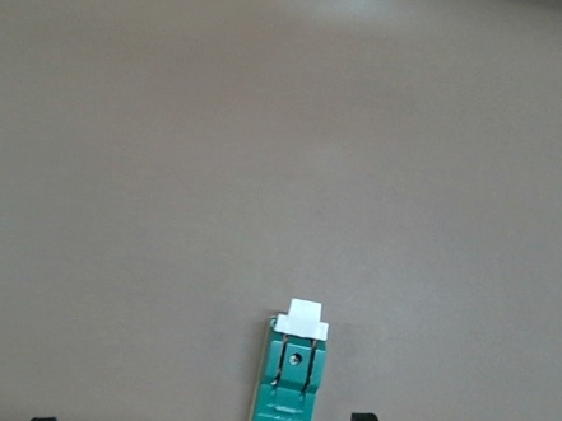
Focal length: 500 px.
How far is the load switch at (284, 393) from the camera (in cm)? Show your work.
Actual size ~ 4.5 cm
Edge pixels: (254, 387), (314, 399)
Apparent size = sqrt((314 - 254)**2 + (399 - 387)**2) = 61 px
Distance = focal length * actual size / apparent size = 500 * 4.5 / 61 = 36.9 cm
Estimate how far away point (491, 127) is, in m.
0.456
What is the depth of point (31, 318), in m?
0.400
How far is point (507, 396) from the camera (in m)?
0.405
